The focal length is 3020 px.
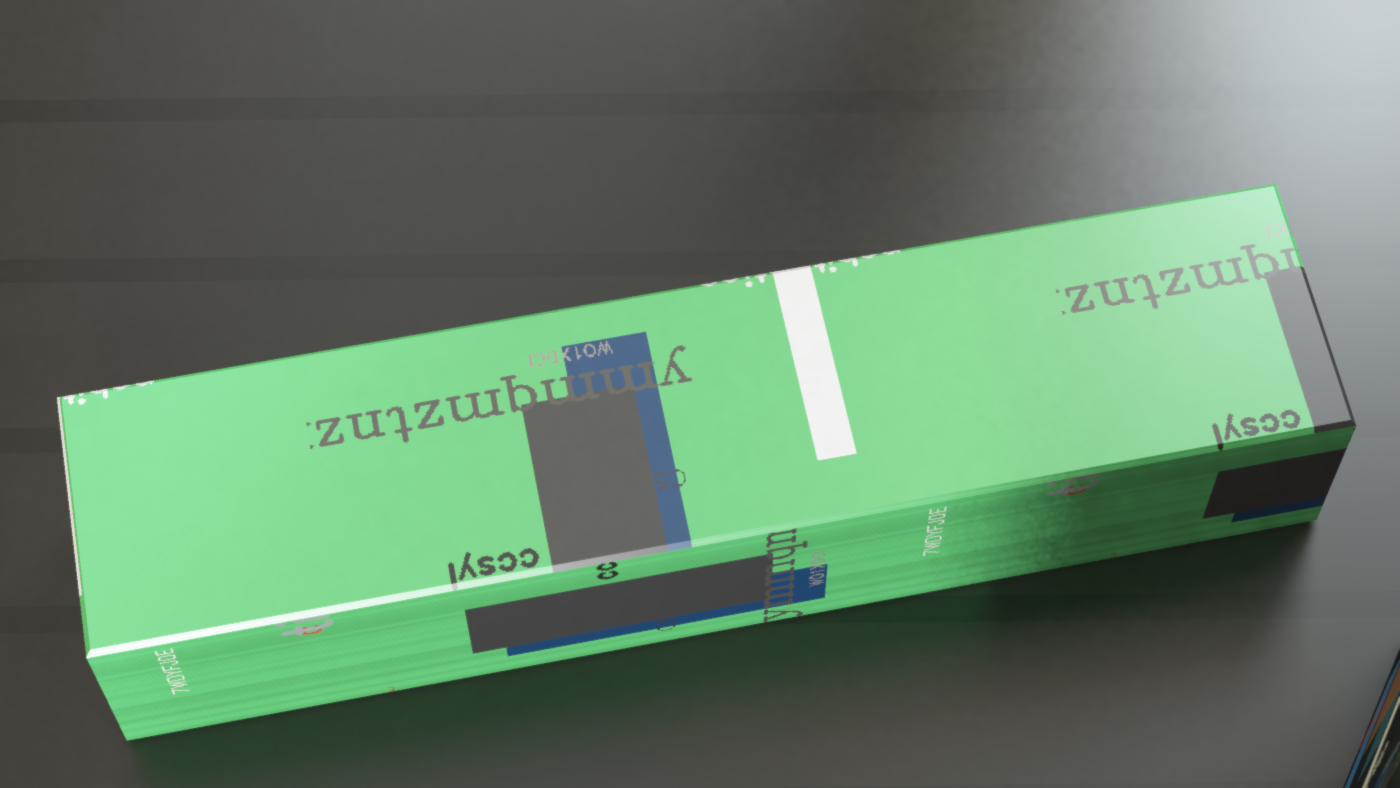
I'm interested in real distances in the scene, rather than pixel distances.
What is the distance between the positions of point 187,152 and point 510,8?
64 mm

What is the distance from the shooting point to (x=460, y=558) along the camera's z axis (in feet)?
1.495

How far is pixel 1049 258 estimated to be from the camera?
0.479m

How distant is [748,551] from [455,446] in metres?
0.048

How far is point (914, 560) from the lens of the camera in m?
0.479

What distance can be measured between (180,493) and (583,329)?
0.067 metres

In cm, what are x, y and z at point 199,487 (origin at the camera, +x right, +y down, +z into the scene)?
(-7.6, 1.4, 46.1)

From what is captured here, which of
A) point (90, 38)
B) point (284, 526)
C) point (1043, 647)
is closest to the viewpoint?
point (284, 526)

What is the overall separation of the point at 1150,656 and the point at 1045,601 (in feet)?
0.062

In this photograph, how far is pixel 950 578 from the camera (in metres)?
0.488

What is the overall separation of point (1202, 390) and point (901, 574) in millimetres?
56

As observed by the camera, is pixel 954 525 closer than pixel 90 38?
Yes

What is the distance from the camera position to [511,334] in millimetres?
473

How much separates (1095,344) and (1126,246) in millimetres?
19

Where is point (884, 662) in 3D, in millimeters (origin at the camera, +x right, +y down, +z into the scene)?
(30, 43, 487)

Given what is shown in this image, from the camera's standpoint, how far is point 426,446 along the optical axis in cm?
46.4

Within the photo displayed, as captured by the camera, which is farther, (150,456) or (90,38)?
(90,38)

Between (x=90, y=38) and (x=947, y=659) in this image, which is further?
(x=90, y=38)

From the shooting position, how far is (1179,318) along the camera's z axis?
474 millimetres

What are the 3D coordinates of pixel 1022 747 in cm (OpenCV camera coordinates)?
(5.1, 5.6, 48.0)

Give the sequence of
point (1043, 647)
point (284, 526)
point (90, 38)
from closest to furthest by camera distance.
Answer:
point (284, 526), point (1043, 647), point (90, 38)

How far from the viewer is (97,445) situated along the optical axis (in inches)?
18.29

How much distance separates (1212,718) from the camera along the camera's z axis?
482mm
